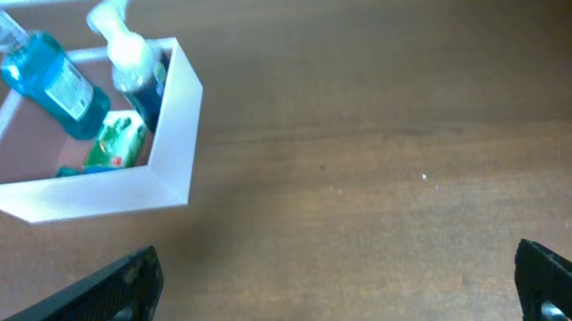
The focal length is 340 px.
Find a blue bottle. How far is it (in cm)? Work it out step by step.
Pixel: (38, 72)
Opposite edges: (24, 95), (62, 49)
Size in the image = sqrt((62 - 24)^2 + (95 - 49)^2) = 60 px
Real size: about 6.9 cm
Distance from the camera = focal length * real size / size in the image = 340 * 6.9 / 60 = 39.1 cm
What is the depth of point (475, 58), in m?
0.497
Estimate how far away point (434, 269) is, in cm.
34.1
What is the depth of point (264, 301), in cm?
33.7
